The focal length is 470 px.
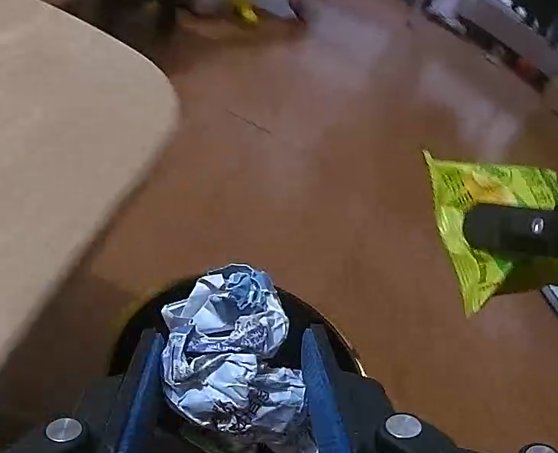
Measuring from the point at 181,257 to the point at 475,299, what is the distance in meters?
0.63

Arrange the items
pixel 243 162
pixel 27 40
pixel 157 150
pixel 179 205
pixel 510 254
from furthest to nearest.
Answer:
pixel 243 162, pixel 179 205, pixel 27 40, pixel 157 150, pixel 510 254

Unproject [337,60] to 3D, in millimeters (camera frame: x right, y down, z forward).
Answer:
(216, -586, 1593)

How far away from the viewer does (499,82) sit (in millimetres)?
2375

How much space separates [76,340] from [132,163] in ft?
1.51

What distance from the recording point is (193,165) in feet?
3.02

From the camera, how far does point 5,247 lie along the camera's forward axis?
16.6 centimetres

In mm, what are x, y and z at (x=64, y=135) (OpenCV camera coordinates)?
(-109, -47, 220)

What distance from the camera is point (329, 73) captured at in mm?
1479

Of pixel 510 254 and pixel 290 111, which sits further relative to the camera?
pixel 290 111

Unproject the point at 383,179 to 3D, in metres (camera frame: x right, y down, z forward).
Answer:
(0.263, -0.116, 1.157)

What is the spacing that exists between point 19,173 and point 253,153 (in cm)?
83.9

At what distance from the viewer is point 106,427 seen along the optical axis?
7.7cm

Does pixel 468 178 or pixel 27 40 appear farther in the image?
pixel 27 40

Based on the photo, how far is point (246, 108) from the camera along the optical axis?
3.735 ft

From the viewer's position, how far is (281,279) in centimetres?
81.1

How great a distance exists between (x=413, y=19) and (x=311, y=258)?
2.25m

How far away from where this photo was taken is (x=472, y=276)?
18.2cm

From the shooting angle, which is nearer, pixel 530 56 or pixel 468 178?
pixel 468 178

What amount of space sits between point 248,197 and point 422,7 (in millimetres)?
2424

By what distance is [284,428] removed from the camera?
11.1 centimetres

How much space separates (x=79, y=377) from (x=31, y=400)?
7.3 centimetres

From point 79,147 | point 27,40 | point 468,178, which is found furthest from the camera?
point 27,40
